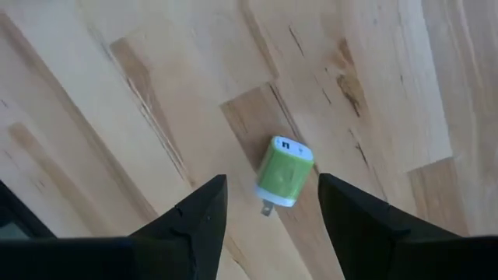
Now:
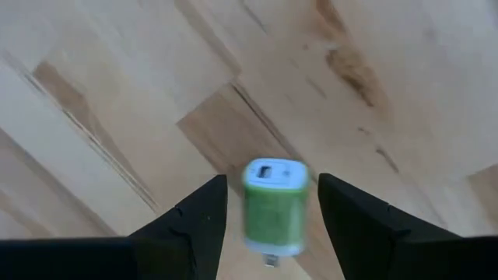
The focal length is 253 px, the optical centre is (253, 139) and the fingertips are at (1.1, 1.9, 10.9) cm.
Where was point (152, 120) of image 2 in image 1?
[201, 99]
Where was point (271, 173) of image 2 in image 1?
[289, 147]
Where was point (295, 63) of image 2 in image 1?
[316, 78]
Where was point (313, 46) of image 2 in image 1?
[331, 70]
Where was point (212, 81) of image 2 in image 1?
[256, 79]
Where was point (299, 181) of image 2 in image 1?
[310, 156]
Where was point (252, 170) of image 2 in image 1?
[277, 141]
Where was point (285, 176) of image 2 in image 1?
[299, 151]
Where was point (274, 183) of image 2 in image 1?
[293, 154]
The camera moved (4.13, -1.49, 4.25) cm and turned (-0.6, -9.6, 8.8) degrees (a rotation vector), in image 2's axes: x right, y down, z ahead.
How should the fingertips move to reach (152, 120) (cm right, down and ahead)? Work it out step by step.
Match in image 1: (201, 99)
Lens distortion: small
With the camera's turn undone = (201, 99) rotated by (0.6, 9.6, -8.8) degrees = (238, 102)
Disparity in x = 238 − 152 = 86 px
Pixels from centre = 238 − 253 = -15 px
Depth = (focal length × move right − pixels from centre × move ahead) / disparity = (253 × 4.13 − (-15) × 4.25) / 86 = (1044.89 − (-63.75)) / 86 = 1108.64 / 86 = 12.9 cm
Right of the camera = (x − centre x) × depth / focal length = (152 − 253) × 12.9 / 253 = -5.1 cm
Down from the camera = (y − centre y) × depth / focal length = (120 − 139) × 12.9 / 253 = -1.0 cm
From the fingertips = (right, down, depth) − fingertips = (-5.1, -1.0, 12.9) − (1.1, 1.9, 10.9) = (-6.2, -2.9, 2.0) cm
Between the fingers? no
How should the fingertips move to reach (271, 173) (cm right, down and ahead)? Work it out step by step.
Match in image 1: (289, 147)
Lens distortion: small
With the camera's turn undone = (289, 147) rotated by (0.6, 9.6, -8.8) degrees = (334, 135)
Disparity in x = 334 − 271 = 63 px
Pixels from centre = 334 − 253 = 81 px
Depth = (focal length × move right − pixels from centre × move ahead) / disparity = (253 × 4.13 − 81 × 4.25) / 63 = (1044.89 − 344.25) / 63 = 700.64 / 63 = 11.1 cm
Right of the camera = (x − centre x) × depth / focal length = (271 − 253) × 11.1 / 253 = 0.8 cm
Down from the camera = (y − centre y) × depth / focal length = (173 − 139) × 11.1 / 253 = 1.5 cm
From the fingertips = (right, down, depth) − fingertips = (0.8, 1.5, 11.1) − (1.1, 1.9, 10.9) = (-0.3, -0.4, 0.2) cm
Between the fingers? yes
